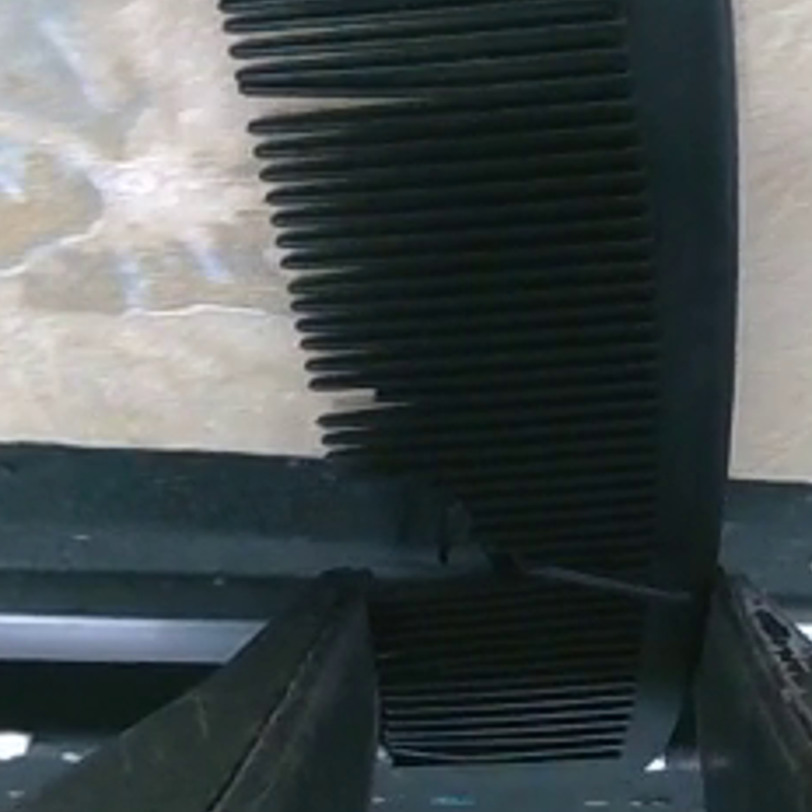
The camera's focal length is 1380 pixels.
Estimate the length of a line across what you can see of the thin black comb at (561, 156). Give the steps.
True span ≈ 3.5 cm
Edge pixels: (269, 189), (731, 137)
Span in pixels = √((731 − 269)² + (189 − 137)²) = 465 px
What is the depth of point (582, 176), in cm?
10.4
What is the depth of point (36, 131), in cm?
10.1
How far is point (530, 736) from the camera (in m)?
0.150
